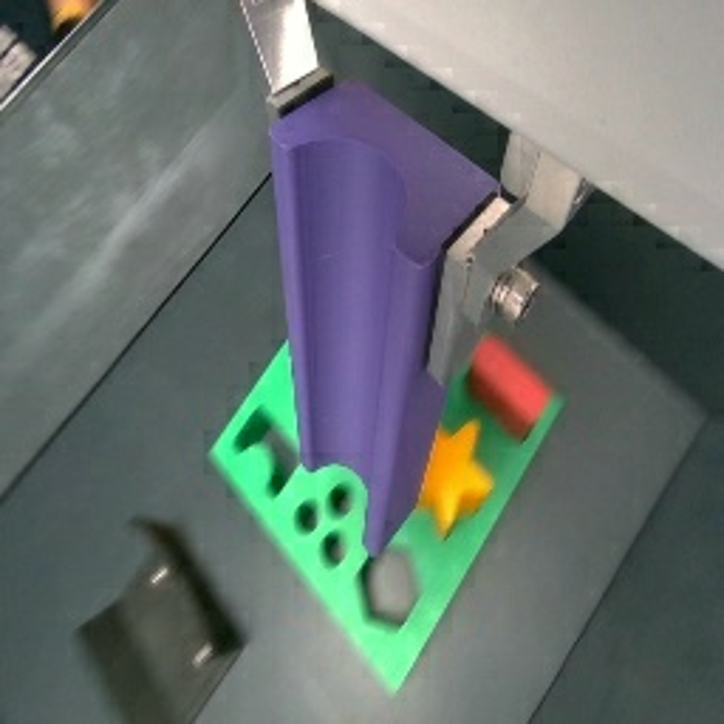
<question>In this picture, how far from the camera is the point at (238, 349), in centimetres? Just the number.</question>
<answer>50.2</answer>
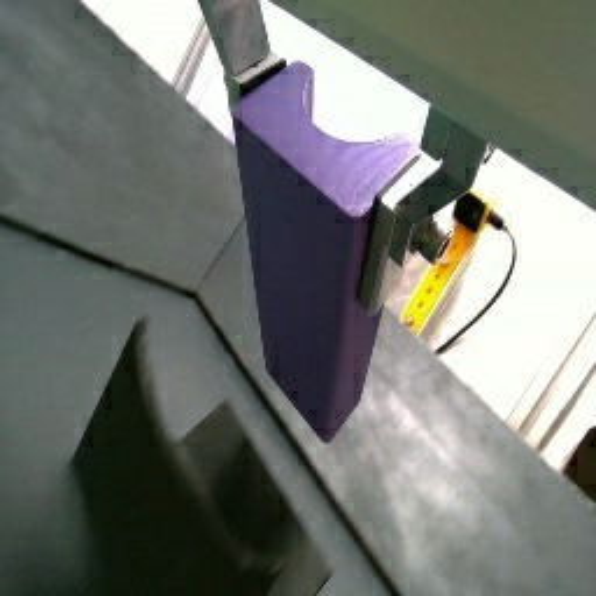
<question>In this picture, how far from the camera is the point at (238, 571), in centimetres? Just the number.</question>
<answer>13.7</answer>
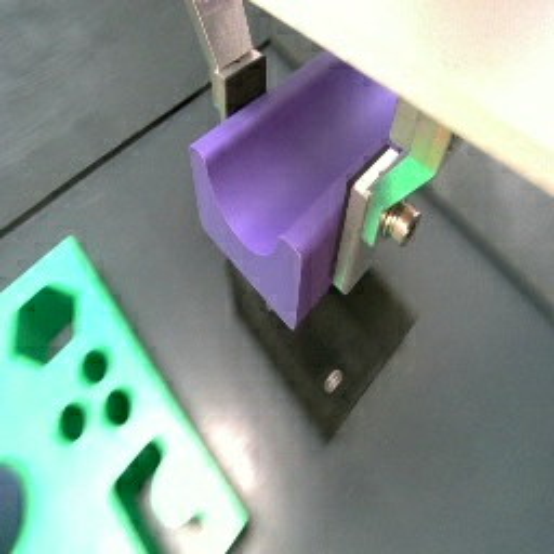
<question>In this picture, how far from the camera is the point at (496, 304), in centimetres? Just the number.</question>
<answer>32.6</answer>
